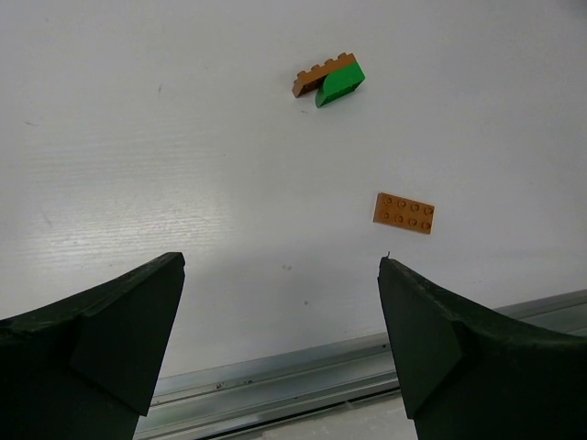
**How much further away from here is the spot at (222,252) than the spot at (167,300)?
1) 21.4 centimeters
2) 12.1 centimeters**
1

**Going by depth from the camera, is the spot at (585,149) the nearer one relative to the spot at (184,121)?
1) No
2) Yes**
1

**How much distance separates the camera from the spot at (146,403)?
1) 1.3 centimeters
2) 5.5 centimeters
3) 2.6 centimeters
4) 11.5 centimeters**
4

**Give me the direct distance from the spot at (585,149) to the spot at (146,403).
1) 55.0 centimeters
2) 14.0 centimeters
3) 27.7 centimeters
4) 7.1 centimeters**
1

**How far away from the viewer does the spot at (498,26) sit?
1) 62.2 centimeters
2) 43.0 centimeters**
2

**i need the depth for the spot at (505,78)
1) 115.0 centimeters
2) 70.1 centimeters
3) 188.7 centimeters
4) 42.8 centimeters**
4

